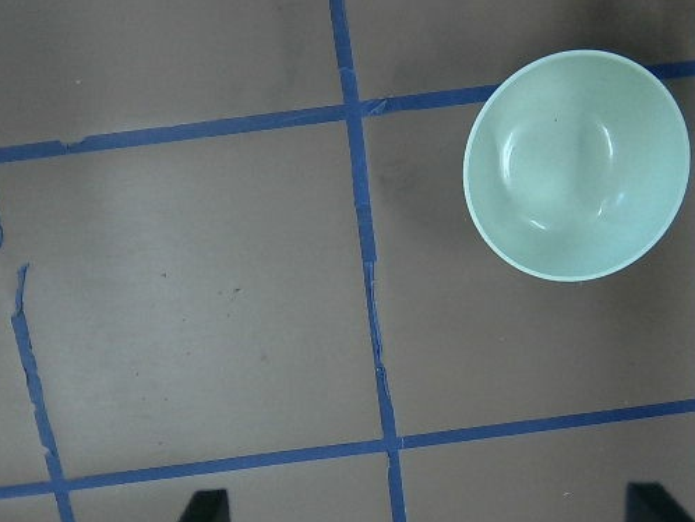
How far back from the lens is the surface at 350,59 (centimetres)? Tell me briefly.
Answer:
The range from the camera to the surface at 350,59 is 41.8 cm.
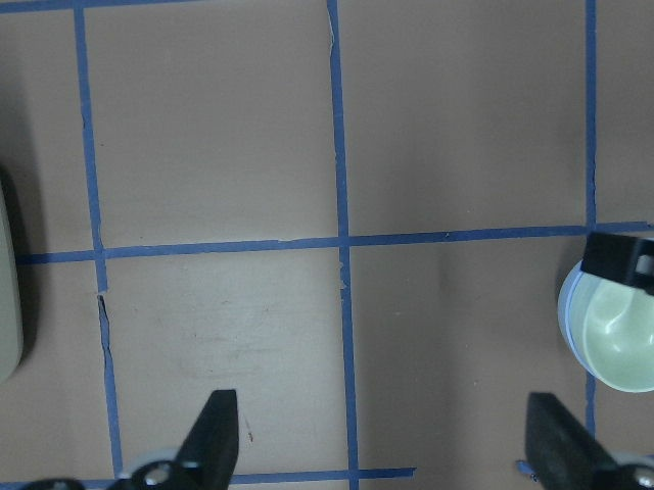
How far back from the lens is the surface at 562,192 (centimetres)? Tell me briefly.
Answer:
The range from the camera to the surface at 562,192 is 45.6 cm.
